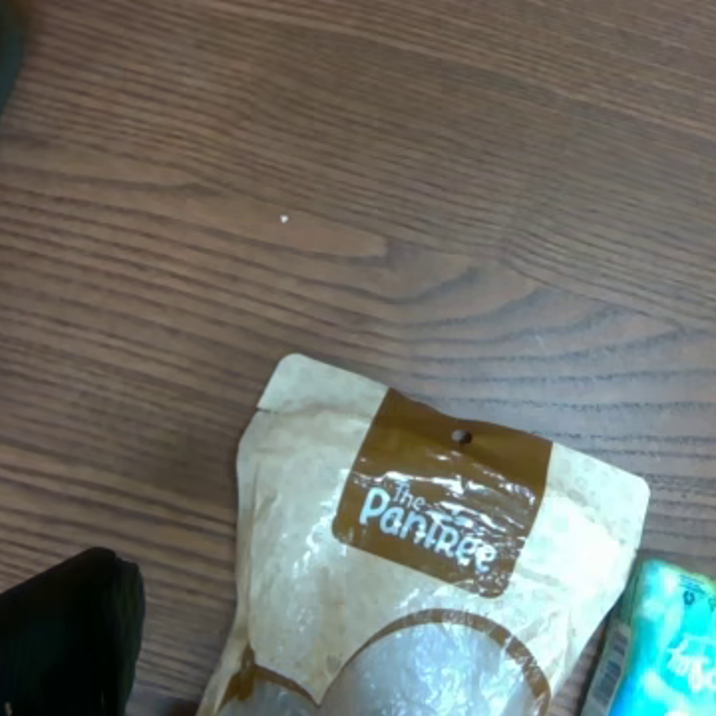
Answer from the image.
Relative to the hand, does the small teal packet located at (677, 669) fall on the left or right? right
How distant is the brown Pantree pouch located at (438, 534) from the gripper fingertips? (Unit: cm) 13.7 centimetres
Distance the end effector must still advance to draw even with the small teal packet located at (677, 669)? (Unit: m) 0.087 metres
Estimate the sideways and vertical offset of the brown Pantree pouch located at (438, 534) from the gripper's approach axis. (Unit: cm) 0.1 centimetres left, 8.4 centimetres down
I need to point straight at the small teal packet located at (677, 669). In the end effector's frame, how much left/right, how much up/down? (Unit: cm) 8.4 centimetres right, 12.8 centimetres down
